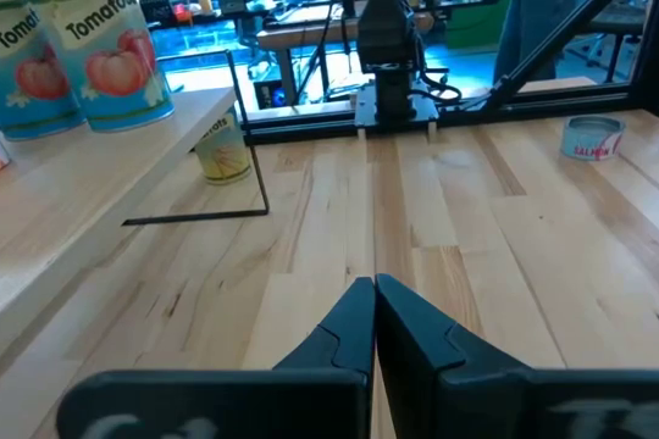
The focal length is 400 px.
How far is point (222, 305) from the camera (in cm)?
34.2
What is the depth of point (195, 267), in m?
0.390
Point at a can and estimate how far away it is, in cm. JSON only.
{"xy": [95, 28], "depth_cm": 26.3}
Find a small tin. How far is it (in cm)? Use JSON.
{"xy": [592, 132], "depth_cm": 46.6}
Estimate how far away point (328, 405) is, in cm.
3.6
